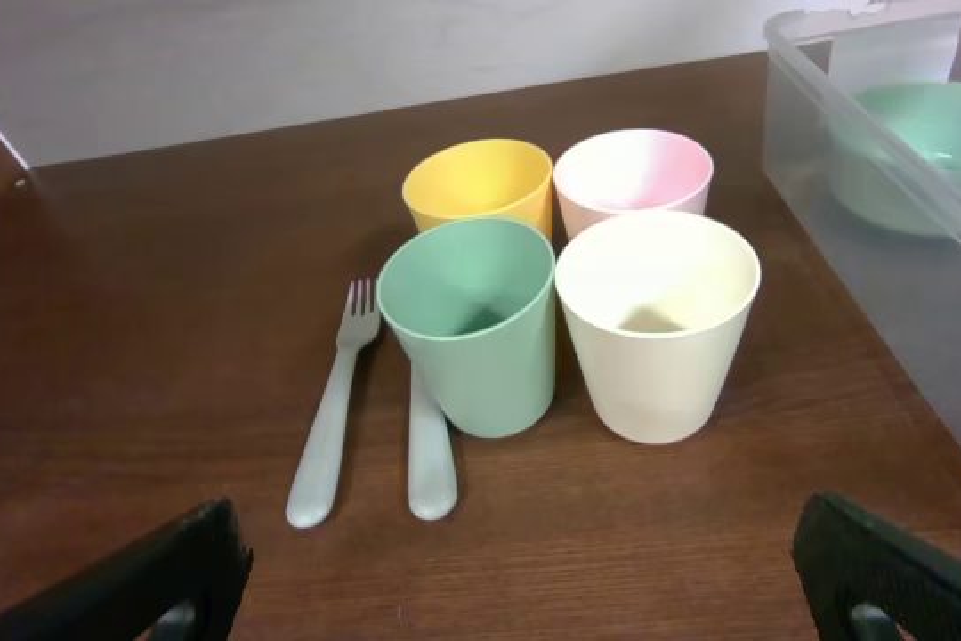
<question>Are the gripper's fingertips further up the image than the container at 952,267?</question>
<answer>No</answer>
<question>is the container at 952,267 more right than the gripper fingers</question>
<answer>Yes</answer>
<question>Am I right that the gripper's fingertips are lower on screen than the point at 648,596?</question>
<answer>No</answer>
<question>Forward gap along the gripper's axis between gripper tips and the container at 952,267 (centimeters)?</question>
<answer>About 13.9 cm</answer>
